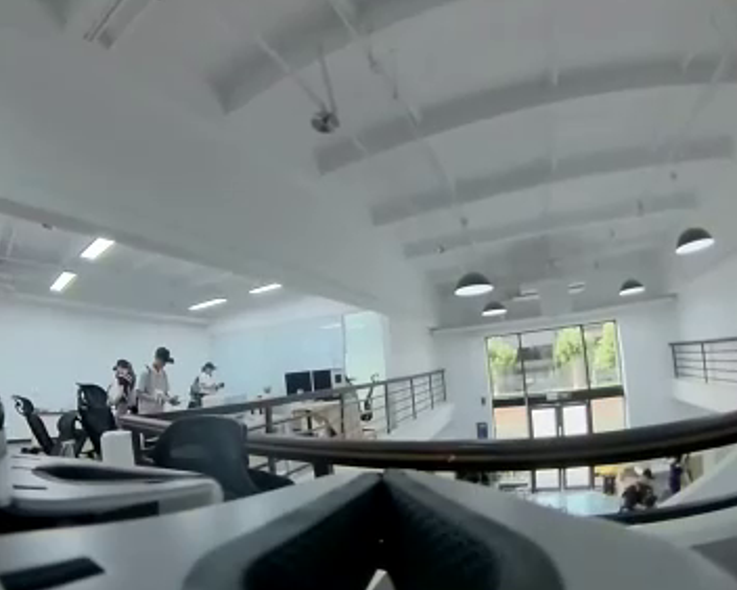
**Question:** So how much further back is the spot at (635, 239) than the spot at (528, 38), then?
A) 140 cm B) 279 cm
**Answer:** B

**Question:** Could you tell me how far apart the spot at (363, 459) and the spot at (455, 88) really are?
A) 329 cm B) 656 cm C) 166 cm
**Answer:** A

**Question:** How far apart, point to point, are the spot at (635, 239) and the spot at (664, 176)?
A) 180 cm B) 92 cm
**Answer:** A

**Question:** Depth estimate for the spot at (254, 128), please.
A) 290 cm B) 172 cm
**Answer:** A

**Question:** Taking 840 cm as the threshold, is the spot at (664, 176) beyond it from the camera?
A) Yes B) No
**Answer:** B

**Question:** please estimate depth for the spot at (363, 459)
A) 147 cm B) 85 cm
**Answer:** B

